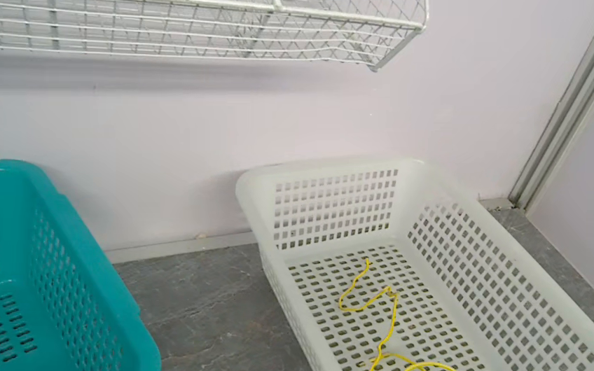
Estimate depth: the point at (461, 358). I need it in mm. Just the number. 474
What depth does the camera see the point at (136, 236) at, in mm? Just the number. 553
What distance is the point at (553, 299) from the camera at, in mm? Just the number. 431
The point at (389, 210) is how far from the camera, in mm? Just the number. 588
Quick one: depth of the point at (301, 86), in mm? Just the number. 524
